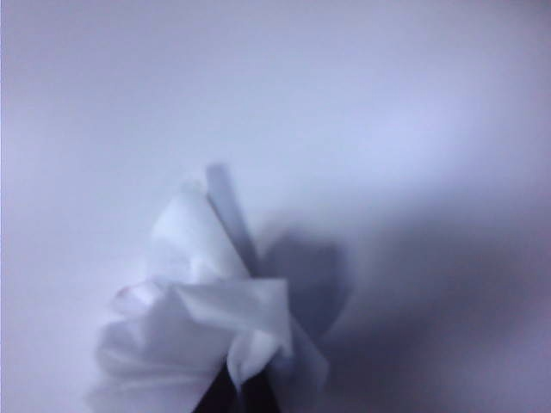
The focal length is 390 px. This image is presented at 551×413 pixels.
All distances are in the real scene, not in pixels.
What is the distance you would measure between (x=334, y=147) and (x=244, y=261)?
0.037 metres

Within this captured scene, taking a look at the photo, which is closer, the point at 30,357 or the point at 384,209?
the point at 384,209

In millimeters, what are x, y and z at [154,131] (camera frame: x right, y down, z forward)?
(-34, -20, 107)

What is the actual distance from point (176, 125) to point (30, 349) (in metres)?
0.091

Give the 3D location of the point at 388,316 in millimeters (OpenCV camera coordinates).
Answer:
(24, 25, 87)

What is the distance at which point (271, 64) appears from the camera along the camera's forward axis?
95 millimetres

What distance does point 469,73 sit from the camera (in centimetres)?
8.0

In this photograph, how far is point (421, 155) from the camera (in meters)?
0.084

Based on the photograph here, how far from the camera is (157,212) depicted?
10.8cm

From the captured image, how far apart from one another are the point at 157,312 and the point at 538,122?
10.3 centimetres

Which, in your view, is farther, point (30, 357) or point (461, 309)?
point (30, 357)

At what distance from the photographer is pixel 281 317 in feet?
0.323

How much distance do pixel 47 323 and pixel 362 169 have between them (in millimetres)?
109

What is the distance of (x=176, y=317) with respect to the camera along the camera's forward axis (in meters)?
0.109

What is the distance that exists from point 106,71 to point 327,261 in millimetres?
81

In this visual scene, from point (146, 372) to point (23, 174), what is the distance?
0.073 metres

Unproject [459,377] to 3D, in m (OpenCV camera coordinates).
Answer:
(0.037, 0.036, 0.082)

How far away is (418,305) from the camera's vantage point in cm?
8.5

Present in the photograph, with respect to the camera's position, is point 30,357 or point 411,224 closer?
point 411,224

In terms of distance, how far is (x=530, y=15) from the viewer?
76 millimetres

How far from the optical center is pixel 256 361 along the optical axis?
0.307 ft
